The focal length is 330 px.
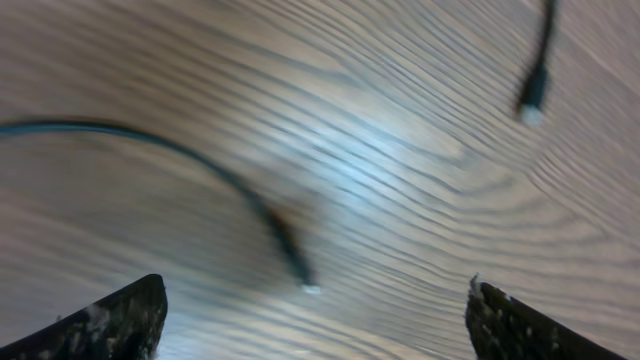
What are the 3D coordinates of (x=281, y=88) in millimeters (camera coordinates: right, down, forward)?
(-20, -46, 162)

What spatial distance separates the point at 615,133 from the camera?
8.49 inches

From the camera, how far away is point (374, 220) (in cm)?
18.2

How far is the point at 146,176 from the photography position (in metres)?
0.152

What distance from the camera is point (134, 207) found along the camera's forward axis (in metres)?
0.153

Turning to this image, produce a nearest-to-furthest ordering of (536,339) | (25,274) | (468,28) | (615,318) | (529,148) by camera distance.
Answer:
(536,339) < (25,274) < (468,28) < (529,148) < (615,318)

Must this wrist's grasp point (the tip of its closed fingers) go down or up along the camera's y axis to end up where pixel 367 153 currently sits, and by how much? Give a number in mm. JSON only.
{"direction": "up", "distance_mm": 49}

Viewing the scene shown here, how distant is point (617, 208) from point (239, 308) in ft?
0.855

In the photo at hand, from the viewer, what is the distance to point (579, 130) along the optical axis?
0.208 meters

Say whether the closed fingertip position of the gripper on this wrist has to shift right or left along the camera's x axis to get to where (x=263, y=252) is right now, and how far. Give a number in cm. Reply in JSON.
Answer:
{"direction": "left", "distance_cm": 2.9}

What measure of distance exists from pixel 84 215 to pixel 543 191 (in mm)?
260

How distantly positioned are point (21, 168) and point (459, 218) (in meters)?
0.223

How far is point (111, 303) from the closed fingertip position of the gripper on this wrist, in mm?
52

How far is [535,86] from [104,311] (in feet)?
0.761

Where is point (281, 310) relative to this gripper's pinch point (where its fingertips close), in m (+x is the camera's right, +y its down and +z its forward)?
(-0.021, 0.037, 0.081)

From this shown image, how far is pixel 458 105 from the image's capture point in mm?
185

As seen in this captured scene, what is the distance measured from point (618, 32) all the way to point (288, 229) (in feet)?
0.793

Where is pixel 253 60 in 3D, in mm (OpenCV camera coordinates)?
(-33, -58, 157)

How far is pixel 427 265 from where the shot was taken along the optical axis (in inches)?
7.63

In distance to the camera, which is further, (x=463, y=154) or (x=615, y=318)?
(x=615, y=318)

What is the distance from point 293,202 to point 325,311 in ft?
0.214

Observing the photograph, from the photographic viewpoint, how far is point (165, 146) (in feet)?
0.501

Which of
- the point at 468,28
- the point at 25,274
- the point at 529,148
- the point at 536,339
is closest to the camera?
the point at 536,339

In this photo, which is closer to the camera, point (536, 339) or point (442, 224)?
point (536, 339)

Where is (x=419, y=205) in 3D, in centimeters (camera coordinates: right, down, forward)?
(5.7, 1.4, 18.7)

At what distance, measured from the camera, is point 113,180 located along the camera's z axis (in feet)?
0.490

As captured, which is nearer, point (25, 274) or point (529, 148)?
point (25, 274)
